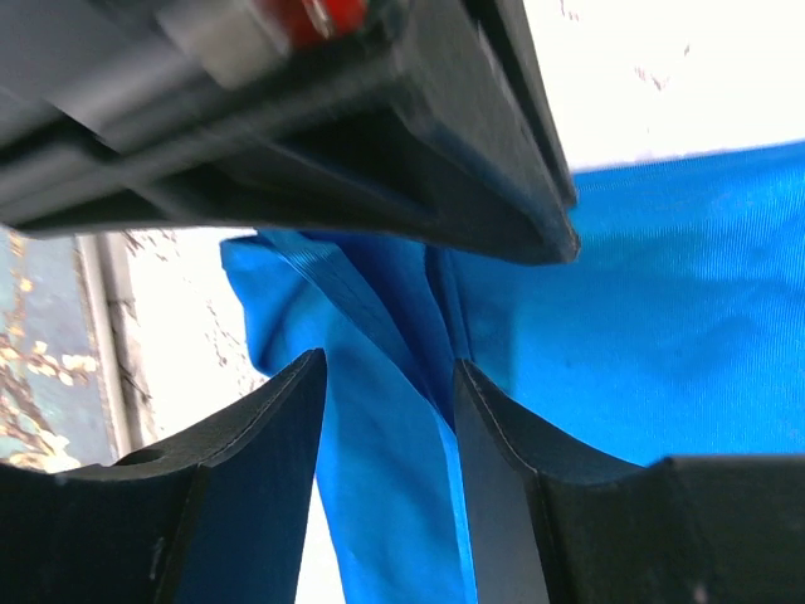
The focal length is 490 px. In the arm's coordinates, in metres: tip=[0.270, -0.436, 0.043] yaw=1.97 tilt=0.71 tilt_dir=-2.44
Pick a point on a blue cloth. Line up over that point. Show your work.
Blue cloth: at (658, 346)
Going straight down, the gripper lands at: (390, 364)
Offset right in the picture ~ 0.080 m
Offset up in the picture ~ 0.007 m
Picture right, in the arm's axes = (cos(yaw), sin(yaw)) = (cos(1.97), sin(1.97)) = (-0.389, 0.921)
Picture up, in the arm's axes = (-sin(yaw), cos(yaw)) = (-0.921, -0.389)
Move = offset right * picture right + offset up * picture up = 0.080 * (-0.389, 0.921) + 0.007 * (-0.921, -0.389) = (-0.038, 0.071) m
Target = tip + move = (0.270, -0.436) + (-0.038, 0.071) = (0.232, -0.365) m
Distance to move = sqrt((-0.038)**2 + 0.071**2) = 0.081 m
Lined up already (within 0.02 m)? 0.081 >= 0.02, so no
